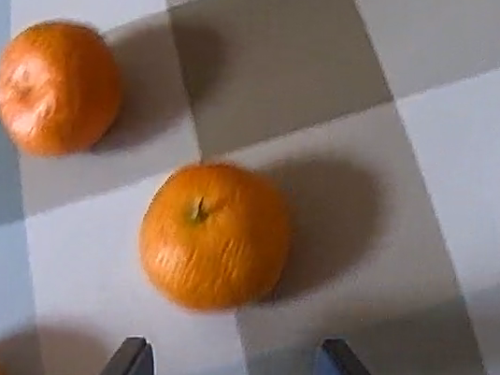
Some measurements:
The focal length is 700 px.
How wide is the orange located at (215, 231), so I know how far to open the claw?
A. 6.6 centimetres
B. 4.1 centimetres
B. 4.1 centimetres
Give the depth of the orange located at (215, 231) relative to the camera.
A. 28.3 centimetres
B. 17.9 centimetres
B. 17.9 centimetres
